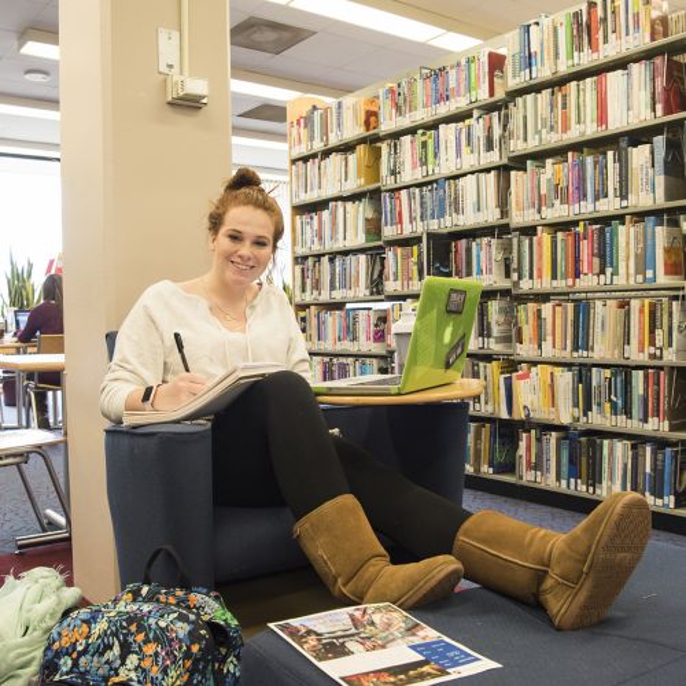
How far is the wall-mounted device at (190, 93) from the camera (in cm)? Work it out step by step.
Endpoints: (166, 90), (209, 90)
Physical size ≈ 11.7 cm
Size in the image = 209 - 166 = 43 px
Focal length ≈ 800 px
Depth = focal length · physical size / size in the image = 800 · 11.7 / 43 = 217.7 cm
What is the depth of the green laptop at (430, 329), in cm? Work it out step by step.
Endpoints: (354, 395), (477, 280)
Physical size ≈ 36.2 cm
Size in the image = √((477 - 354)² + (395 - 280)²) = 168 px
Depth = focal length · physical size / size in the image = 800 · 36.2 / 168 = 172.4 cm
